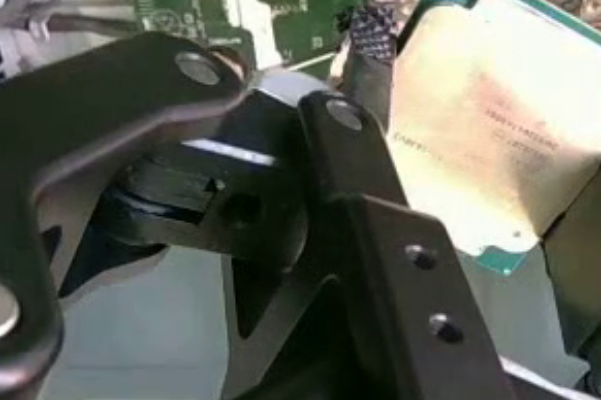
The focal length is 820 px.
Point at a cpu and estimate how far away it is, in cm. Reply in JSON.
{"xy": [509, 106], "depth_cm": 14.2}
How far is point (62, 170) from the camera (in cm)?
7.9
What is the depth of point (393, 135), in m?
0.14
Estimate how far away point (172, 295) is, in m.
0.28
